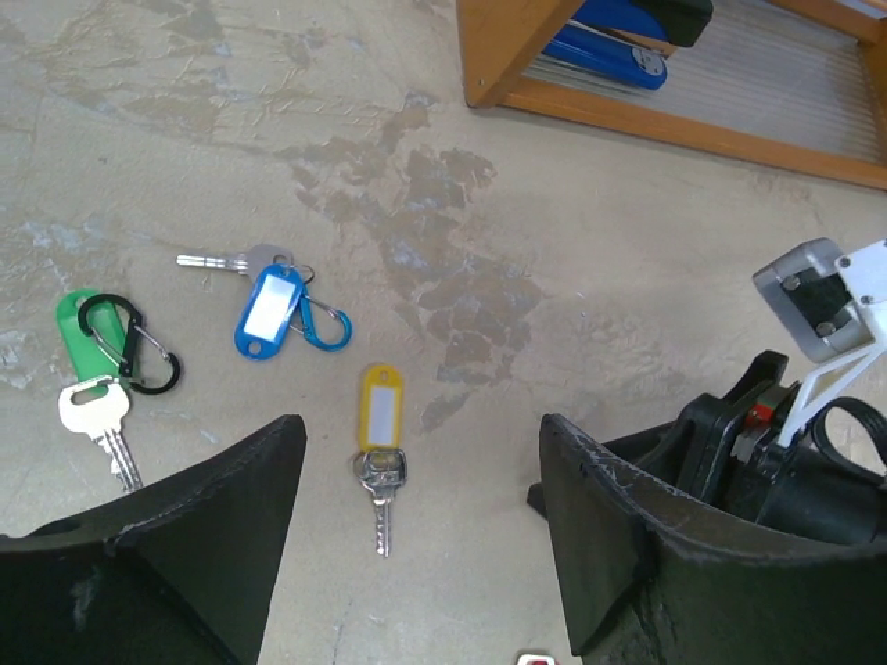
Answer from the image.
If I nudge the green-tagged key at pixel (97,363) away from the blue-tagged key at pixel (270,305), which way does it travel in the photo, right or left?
left
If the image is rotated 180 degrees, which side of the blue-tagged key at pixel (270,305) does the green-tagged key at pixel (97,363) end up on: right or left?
right
